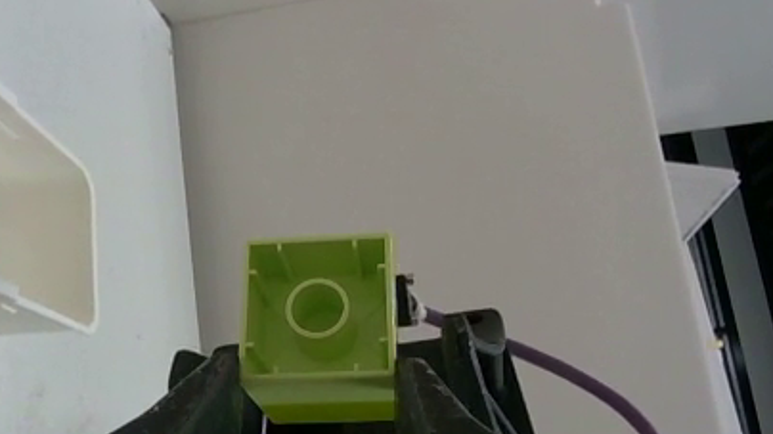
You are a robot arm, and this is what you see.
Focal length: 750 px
the lime green lego depth estimate: 0.163 m
end effector lateral offset to the lime green lego: left: 0.003 m
